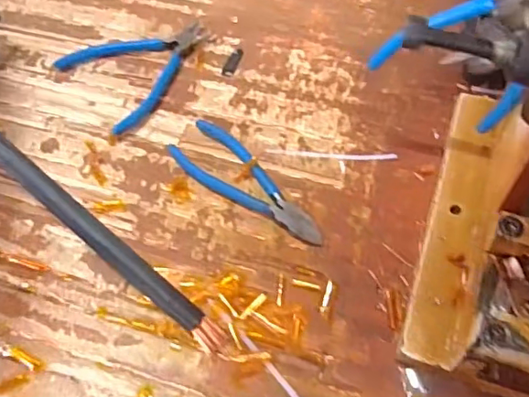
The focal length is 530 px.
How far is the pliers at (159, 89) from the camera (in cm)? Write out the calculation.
Edge pixels: (53, 68), (207, 36)
Physical span across the line of sight ≈ 15.2 cm
Span in pixels = √((207 − 53)² + (68 − 36)²) = 157 px
Depth = focal length × physical span ÷ span in pixels = 530 × 15.2 ÷ 157 = 51.3 cm
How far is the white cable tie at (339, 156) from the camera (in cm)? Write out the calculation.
Edge pixels: (264, 152), (397, 156)
Physical span across the line of sight ≈ 11.5 cm
Span in pixels = √((397 − 264)² + (156 − 152)²) = 133 px
Depth = focal length × physical span ÷ span in pixels = 530 × 11.5 ÷ 133 = 45.8 cm
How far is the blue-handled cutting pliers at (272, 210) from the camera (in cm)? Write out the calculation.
Edge pixels: (175, 145), (302, 241)
Physical span across the line of sight ≈ 13.2 cm
Span in pixels = √((302 − 175)² + (241 − 145)²) = 159 px
Depth = focal length × physical span ÷ span in pixels = 530 × 13.2 ÷ 159 = 44.0 cm
